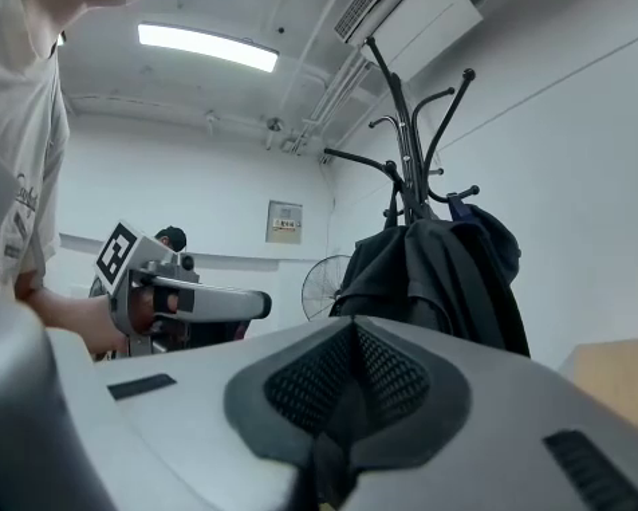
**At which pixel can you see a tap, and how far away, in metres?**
tap not found

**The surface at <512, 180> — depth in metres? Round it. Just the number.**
0.77

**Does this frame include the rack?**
yep

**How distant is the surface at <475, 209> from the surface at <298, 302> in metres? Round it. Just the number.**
2.50

